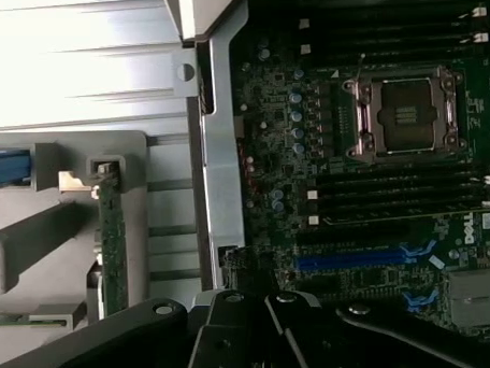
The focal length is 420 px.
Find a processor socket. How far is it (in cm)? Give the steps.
Position in the image: (405, 107)
Endpoints: (356, 118), (455, 112)
Apparent size = √((455 − 356)² + (118 − 112)²) = 99 px
Physical size ≈ 8.4 cm
Depth = focal length × physical size ÷ apparent size = 420 × 8.4 ÷ 99 = 35.6 cm
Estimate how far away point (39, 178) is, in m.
0.328
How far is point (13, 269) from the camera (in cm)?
23.6
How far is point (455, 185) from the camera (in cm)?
35.1
